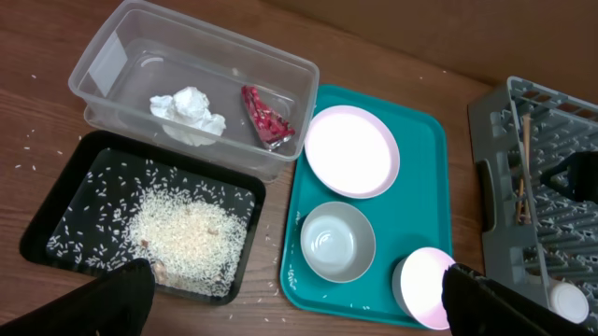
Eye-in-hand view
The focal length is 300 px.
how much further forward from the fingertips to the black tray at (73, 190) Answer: The black tray at (73, 190) is 28.8 centimeters ahead.
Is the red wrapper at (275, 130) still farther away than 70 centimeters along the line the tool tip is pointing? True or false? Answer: false
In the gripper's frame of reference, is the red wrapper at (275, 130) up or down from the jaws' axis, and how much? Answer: You'd move 9.4 centimeters down.
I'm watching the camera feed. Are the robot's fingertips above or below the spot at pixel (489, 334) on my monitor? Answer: The robot's fingertips appear above the spot at pixel (489, 334) in the photo.
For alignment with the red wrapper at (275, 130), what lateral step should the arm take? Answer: Best guess: 4.2 centimeters left.
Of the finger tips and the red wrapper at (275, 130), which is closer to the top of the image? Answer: The red wrapper at (275, 130) is nearer the top of the image than the finger tips.
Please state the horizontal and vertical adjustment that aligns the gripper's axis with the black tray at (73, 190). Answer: Go 31.3 centimeters left and 13.8 centimeters down.
